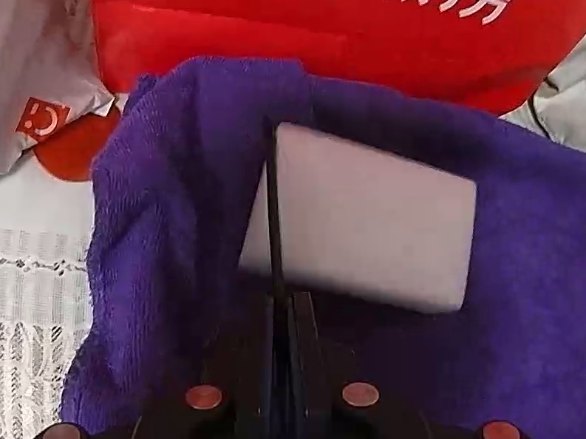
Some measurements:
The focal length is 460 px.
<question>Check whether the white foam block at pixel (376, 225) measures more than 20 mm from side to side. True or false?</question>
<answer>true</answer>
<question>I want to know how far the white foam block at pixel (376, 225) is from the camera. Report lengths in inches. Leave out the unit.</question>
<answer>5.8</answer>
